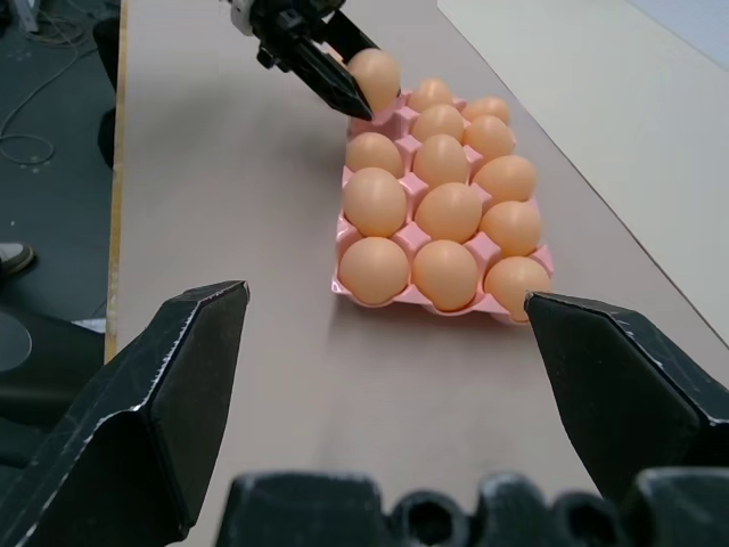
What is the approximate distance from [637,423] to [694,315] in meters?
0.31

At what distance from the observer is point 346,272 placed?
25.6 cm

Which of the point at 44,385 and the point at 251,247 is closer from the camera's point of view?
the point at 251,247

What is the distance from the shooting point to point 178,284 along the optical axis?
26.9 centimetres

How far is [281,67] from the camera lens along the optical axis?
0.34m

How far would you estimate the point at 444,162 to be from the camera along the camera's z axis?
309 mm

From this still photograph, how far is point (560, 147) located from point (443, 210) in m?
0.21

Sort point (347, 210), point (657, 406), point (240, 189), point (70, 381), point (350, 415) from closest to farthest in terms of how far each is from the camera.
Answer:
point (657, 406) → point (350, 415) → point (347, 210) → point (240, 189) → point (70, 381)

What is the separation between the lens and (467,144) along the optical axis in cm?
34.8

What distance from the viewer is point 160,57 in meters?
0.43

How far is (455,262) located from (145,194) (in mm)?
216

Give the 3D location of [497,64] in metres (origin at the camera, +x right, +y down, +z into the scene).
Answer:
(0.161, -0.245, 0.530)

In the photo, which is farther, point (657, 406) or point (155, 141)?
point (155, 141)

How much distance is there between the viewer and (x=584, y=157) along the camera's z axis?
1.388ft

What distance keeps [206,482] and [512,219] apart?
0.25m

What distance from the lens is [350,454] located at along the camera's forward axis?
0.22 m

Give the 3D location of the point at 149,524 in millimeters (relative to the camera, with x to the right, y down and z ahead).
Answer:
(-30, 36, 62)

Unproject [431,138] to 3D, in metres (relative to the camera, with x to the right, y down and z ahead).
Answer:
(0.051, -0.095, 0.323)

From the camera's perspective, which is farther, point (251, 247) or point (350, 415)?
point (251, 247)

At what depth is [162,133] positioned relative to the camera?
35.7 cm

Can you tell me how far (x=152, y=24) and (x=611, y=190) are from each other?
0.48m

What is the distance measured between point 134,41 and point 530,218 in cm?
41.8

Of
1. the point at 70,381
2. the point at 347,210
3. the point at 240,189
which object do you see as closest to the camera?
the point at 347,210
